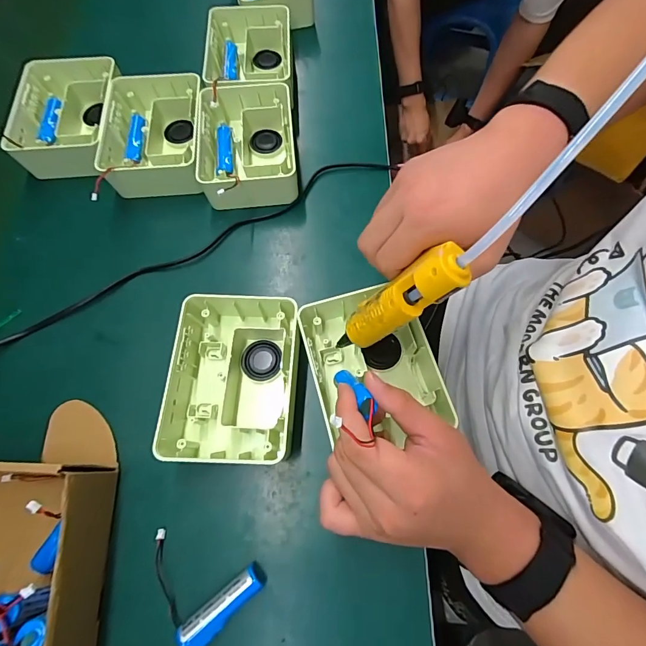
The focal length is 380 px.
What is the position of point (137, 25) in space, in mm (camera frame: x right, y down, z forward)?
(-385, -624, 792)

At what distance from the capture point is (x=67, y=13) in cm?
83.0

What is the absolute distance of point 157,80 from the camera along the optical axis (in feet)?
1.510

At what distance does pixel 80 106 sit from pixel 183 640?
0.575 meters

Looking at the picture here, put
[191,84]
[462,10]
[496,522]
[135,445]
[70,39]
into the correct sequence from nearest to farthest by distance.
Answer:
[496,522]
[135,445]
[191,84]
[70,39]
[462,10]

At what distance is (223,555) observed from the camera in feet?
1.090

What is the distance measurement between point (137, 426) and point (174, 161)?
281mm

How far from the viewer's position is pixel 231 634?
0.317 meters

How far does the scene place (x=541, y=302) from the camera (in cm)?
36.7

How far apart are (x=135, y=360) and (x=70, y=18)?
0.914 meters

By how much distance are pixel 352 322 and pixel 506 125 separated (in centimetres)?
19.3

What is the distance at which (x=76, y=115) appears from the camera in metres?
0.491

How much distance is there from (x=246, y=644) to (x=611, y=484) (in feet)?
0.984

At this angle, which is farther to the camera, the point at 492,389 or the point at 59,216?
the point at 59,216

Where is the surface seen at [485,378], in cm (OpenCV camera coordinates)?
(17.4, 5.8, 40.0)

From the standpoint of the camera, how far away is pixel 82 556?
0.292m

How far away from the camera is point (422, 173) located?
28.0cm

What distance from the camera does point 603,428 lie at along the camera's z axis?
28.2 cm

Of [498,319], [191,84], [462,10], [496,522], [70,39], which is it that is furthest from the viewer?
[462,10]

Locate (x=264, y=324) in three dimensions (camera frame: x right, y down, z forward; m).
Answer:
(-0.058, 0.000, 0.394)

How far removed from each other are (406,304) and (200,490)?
0.240 meters

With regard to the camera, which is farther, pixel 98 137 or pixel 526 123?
pixel 98 137
